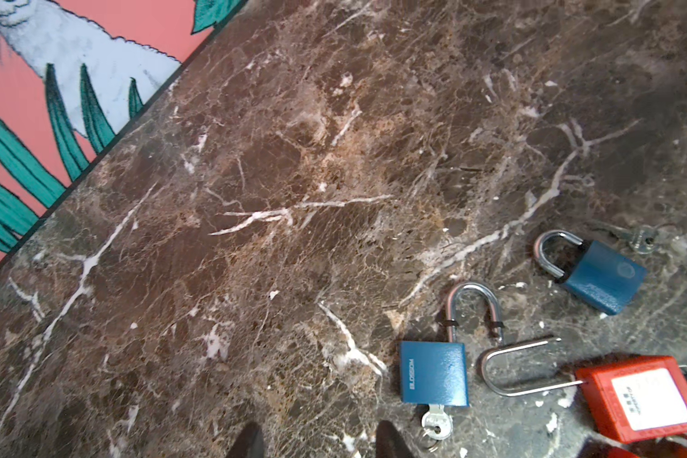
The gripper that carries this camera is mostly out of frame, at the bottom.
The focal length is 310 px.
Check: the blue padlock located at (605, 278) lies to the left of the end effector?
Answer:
No
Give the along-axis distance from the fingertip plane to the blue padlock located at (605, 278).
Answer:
Approximately 11.5 cm
